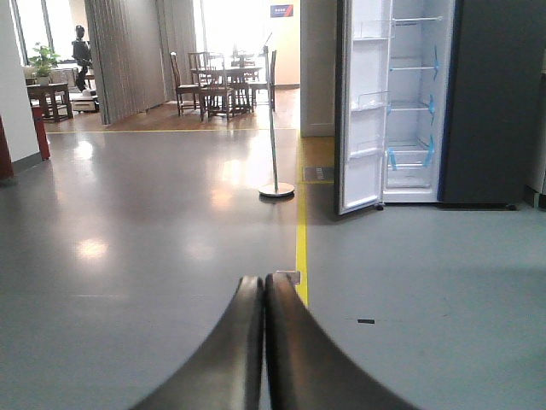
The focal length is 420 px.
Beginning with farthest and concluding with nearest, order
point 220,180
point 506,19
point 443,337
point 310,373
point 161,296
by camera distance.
point 220,180 > point 506,19 > point 161,296 > point 443,337 > point 310,373

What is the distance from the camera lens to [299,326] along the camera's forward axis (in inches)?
3.41

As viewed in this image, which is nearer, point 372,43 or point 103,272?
point 103,272

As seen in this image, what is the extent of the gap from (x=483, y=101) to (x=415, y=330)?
1535 millimetres

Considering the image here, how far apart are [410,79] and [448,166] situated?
2.365 ft

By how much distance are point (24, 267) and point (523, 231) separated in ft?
8.680

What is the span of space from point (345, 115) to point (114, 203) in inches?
69.96

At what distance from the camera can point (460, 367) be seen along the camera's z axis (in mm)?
1359

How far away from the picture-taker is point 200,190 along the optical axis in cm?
327.9

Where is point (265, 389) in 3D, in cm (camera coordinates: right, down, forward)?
(0.8, 55.6, 116.9)

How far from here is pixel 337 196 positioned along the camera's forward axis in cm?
248.5

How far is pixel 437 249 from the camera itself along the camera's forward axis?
2141 mm

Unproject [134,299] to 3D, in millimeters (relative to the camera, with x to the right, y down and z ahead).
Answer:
(-552, 484, 1826)

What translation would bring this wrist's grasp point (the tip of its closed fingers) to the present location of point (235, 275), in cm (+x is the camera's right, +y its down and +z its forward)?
(-13.0, 38.4, 185.7)

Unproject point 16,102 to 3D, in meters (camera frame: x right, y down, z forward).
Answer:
(-2.285, -0.790, 3.951)

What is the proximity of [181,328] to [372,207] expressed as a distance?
62.07 inches

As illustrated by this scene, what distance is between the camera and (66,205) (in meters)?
3.074

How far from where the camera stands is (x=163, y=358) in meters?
1.460

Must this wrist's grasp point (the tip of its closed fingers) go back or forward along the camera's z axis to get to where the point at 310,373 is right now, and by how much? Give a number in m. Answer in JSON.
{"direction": "back", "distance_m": 0.050}

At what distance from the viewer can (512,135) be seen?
8.158 ft

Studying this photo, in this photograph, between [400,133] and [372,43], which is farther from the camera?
[400,133]

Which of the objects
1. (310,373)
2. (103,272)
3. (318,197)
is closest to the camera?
(310,373)

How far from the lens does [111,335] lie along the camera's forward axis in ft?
5.241

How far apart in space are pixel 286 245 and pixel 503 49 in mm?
1623

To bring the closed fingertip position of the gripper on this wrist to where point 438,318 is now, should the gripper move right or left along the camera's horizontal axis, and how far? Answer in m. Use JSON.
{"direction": "right", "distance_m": 0.665}

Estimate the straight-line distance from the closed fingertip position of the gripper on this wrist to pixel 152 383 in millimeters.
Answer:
1410

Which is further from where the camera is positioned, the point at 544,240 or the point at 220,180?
the point at 220,180
